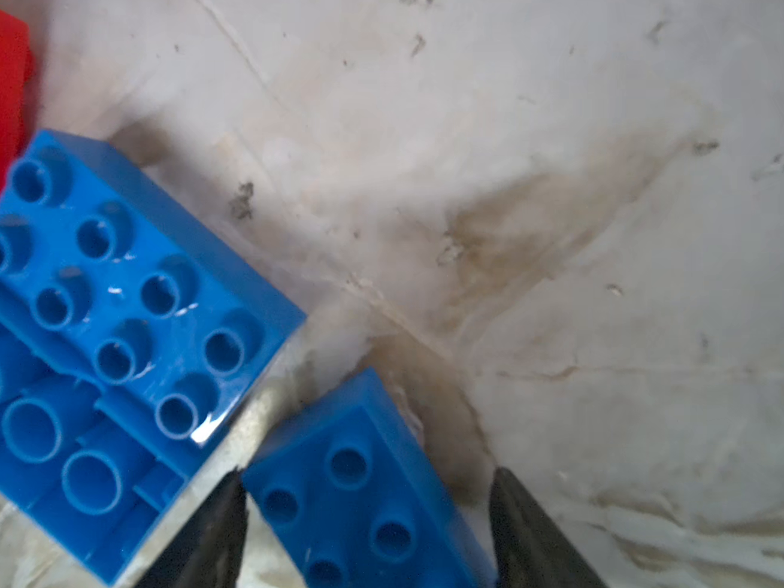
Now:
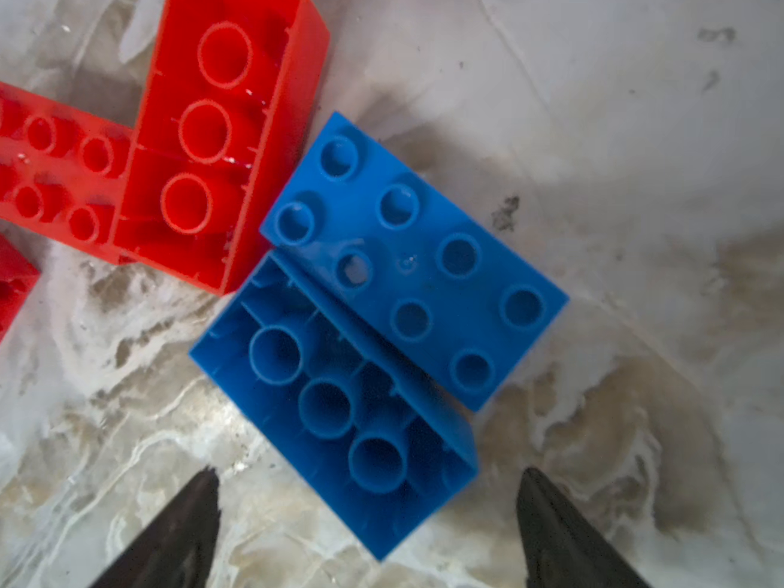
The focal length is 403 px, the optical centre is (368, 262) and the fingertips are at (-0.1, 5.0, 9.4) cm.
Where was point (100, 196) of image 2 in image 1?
out of view
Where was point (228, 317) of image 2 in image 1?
out of view
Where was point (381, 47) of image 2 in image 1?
[95, 35]
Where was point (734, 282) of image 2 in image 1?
[467, 249]
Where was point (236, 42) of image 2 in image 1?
out of view
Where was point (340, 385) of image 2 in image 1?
[42, 405]
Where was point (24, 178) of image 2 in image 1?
out of view
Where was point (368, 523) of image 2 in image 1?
[97, 548]
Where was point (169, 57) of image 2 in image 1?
out of view
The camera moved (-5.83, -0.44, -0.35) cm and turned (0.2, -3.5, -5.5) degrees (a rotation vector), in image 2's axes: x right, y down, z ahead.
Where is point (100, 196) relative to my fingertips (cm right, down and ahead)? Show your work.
In image 1: out of view, so can't triangulate
Depth: about 10.3 cm
Right of the camera = (x - centre x) * depth / focal length = (100 - 368) * 10.3 / 403 = -6.8 cm
Down from the camera = (y - centre y) * depth / focal length = (196 - 262) * 10.3 / 403 = -1.7 cm
Offset = (right, down, depth) - fingertips = (-6.8, -1.7, 10.3) - (-0.1, 5.0, 9.4) = (-6.7, -6.7, 0.9) cm
Between the fingers? no
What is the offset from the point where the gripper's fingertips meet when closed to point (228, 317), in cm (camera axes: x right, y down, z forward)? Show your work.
In image 1: out of view, so can't triangulate
Depth: about 9.9 cm
Right of the camera = (x - centre x) * depth / focal length = (228 - 368) * 9.9 / 403 = -3.4 cm
Down from the camera = (y - centre y) * depth / focal length = (317 - 262) * 9.9 / 403 = 1.4 cm
Offset = (right, down, depth) - fingertips = (-3.4, 1.4, 9.9) - (-0.1, 5.0, 9.4) = (-3.3, -3.6, 0.5) cm
Between the fingers? no
